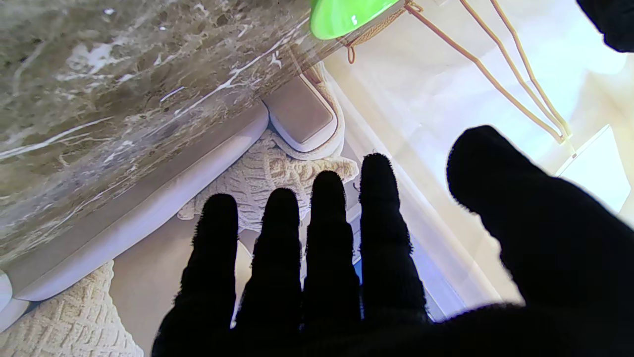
- camera depth of point x=71, y=138 (centimetres): 22
- which nearer point x=70, y=152 or point x=455, y=109: point x=70, y=152
- distance from camera to point x=44, y=219 (centimetres): 37
- point x=448, y=191 distance from viewpoint (centimetres): 47
- relative depth point x=63, y=256 wrt point x=184, y=69 (centimetres): 25
- Distance (point x=44, y=219, point x=448, y=191) (centimetres): 61
- 3D dist point x=184, y=69 to point x=455, y=109 (centimetres): 46
- 3D dist point x=71, y=138 to point x=70, y=152 (centimetres): 3
